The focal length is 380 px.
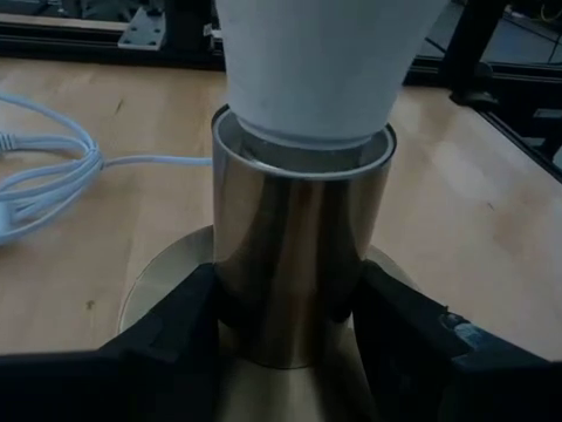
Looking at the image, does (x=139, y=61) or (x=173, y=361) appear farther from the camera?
(x=139, y=61)

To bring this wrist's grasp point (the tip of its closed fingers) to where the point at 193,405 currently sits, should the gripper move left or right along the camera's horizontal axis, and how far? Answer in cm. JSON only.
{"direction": "left", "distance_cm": 1.7}

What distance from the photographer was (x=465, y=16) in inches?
19.25

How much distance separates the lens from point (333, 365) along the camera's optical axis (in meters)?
0.10

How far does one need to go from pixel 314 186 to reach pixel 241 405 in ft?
0.19

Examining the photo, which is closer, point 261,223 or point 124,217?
point 261,223

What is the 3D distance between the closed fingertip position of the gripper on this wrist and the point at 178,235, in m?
0.15

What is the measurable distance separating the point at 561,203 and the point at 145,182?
1.159ft

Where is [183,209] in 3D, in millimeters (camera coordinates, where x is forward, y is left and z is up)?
(265, 70, 1)

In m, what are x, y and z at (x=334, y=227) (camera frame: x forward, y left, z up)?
(0.074, -0.010, -0.003)

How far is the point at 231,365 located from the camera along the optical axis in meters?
0.10

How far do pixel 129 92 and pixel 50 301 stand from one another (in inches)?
10.73

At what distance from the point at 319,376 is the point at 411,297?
0.03 metres

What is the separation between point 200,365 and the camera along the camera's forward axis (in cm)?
7.0

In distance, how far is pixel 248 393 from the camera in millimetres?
91

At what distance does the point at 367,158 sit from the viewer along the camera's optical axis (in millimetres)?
73

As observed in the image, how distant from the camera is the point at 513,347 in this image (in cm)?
6.4

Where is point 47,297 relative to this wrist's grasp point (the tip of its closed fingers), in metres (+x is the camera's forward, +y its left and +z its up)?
(0.083, 0.127, -0.026)

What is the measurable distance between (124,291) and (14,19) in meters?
0.50

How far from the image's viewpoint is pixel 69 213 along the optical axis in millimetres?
244

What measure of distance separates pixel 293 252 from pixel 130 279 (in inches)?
6.54

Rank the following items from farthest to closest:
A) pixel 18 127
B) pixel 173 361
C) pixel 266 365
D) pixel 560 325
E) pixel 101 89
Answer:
pixel 101 89
pixel 18 127
pixel 560 325
pixel 266 365
pixel 173 361

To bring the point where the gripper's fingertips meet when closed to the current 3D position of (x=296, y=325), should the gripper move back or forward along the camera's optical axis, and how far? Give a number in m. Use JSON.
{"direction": "back", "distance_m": 0.023}

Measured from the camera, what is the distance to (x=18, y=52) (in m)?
0.42

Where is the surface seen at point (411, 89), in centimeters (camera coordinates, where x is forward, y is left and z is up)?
(51.7, -17.1, 16.1)

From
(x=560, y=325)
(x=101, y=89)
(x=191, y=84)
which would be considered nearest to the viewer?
(x=560, y=325)

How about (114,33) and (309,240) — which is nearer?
(309,240)
